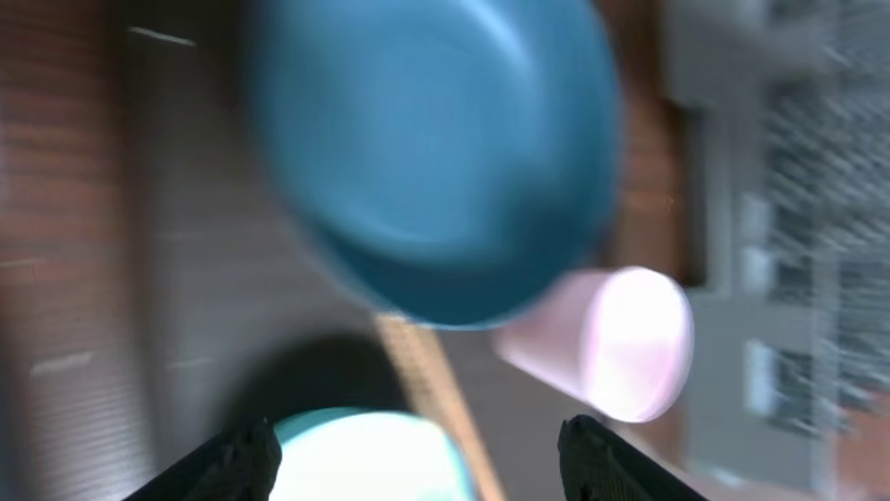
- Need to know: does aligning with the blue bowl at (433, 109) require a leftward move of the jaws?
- No.
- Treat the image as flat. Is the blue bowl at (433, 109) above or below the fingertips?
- Above.
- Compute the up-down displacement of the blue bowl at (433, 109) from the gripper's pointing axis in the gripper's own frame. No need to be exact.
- 33 mm up.
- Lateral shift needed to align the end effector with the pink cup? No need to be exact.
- 89 mm to the right.
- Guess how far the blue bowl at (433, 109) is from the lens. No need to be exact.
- 273 mm.
